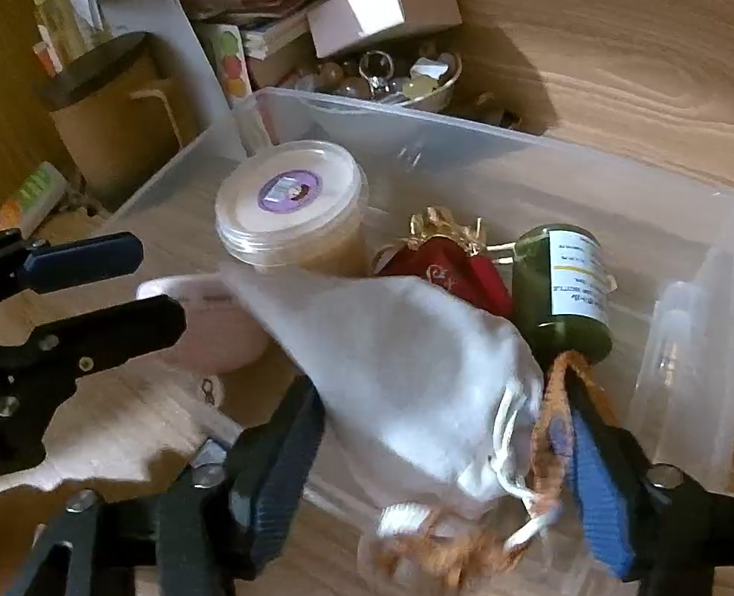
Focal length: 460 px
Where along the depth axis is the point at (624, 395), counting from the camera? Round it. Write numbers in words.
seventeen centimetres

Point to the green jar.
(563, 294)

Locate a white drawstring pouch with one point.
(411, 358)

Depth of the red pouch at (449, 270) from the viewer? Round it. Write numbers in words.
nineteen centimetres

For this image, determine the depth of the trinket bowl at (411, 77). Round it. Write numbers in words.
twenty-five centimetres

